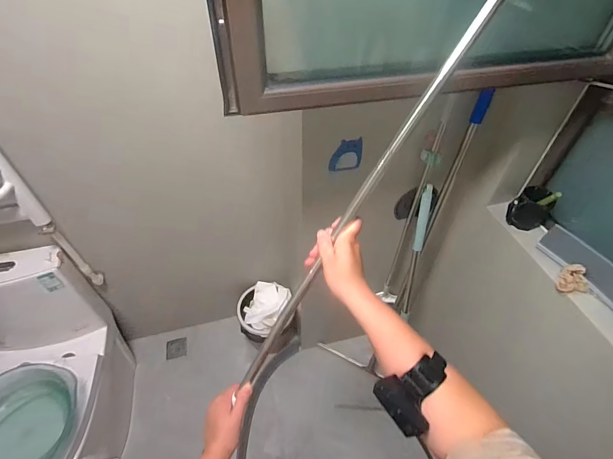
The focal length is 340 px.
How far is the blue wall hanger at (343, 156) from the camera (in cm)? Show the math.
Opposite edges: (345, 139), (345, 170)
Actual span ≈ 8.0 cm
Apparent span = 170 − 139 = 31 px
Distance from the camera = focal length × actual span ÷ apparent span = 340 × 8.0 ÷ 31 = 87.7 cm
